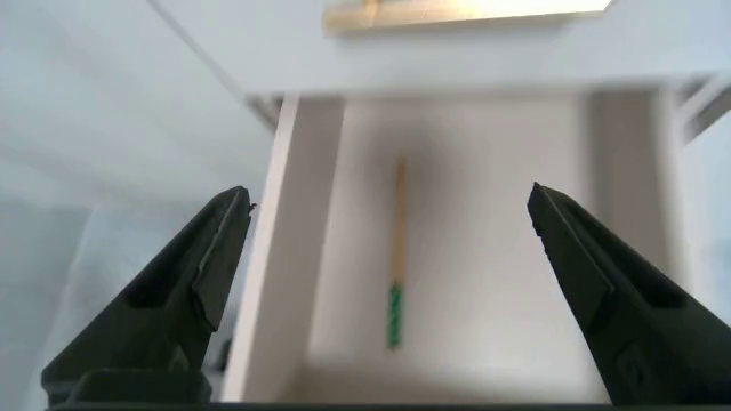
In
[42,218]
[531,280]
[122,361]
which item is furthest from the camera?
[42,218]

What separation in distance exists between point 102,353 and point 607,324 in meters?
0.101

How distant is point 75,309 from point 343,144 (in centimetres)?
98.3

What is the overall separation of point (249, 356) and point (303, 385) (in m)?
0.154

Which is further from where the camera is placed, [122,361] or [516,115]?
[516,115]

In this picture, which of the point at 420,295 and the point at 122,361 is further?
the point at 420,295

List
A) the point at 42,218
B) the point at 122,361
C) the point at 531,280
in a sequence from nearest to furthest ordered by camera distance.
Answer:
the point at 122,361
the point at 531,280
the point at 42,218

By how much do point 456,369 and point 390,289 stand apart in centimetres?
12.1

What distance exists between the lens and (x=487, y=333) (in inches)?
17.36

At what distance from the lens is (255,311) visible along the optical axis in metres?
0.349

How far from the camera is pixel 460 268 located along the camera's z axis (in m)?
0.468

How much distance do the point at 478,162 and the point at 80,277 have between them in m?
1.129

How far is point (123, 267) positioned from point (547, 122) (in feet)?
3.546

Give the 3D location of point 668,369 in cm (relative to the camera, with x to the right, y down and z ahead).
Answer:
(5.5, 2.9, 6.6)

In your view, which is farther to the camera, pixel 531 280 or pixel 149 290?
pixel 531 280

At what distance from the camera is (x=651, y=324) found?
7.0 centimetres

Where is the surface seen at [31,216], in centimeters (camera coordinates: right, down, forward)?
(-84.4, 3.0, 94.5)

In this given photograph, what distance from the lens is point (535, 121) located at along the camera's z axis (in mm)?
493

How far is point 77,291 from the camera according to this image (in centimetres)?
104.0

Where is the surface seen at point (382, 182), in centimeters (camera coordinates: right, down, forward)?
(2.6, -3.1, 51.7)

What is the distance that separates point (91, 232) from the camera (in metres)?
1.077

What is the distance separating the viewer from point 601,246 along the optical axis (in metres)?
0.091

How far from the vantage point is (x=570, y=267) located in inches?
3.90
